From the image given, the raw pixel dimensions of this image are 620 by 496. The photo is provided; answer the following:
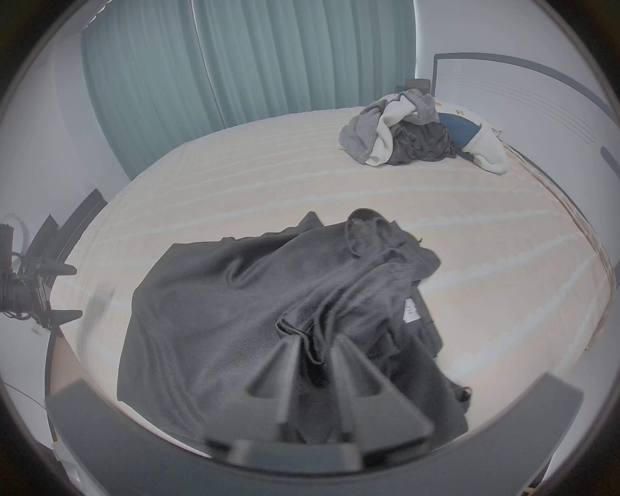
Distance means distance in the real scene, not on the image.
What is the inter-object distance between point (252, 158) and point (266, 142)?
0.427 feet

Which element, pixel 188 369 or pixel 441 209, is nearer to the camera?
pixel 188 369

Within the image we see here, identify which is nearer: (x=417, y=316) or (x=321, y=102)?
(x=417, y=316)

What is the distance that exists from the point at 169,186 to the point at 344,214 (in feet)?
1.683

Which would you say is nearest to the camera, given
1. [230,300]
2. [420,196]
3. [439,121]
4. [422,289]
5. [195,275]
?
[422,289]

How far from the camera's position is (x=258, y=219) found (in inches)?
8.72

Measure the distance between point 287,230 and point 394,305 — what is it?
0.138m

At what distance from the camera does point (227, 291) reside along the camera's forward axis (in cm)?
16.7

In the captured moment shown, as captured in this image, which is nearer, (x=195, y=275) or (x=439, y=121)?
(x=195, y=275)

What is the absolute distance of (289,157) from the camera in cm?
35.5

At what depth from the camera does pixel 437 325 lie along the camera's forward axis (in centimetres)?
10.9

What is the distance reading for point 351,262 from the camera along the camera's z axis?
0.539ft

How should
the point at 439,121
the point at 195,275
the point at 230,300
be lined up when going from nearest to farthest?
the point at 230,300, the point at 195,275, the point at 439,121

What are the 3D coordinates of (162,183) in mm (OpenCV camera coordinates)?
(-493, -217, 426)

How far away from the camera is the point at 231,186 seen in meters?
0.302

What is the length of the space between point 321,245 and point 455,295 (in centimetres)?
14.3

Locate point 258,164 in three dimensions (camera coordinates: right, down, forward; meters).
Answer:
(-0.117, -0.194, 0.353)

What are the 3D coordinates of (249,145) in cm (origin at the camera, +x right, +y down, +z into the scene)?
(-20.5, -35.1, 49.6)

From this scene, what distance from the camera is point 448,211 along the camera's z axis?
0.189m

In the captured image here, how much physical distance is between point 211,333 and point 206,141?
110.9cm

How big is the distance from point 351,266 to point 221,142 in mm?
820

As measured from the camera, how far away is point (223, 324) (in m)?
0.147

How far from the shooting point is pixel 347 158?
1.036 feet
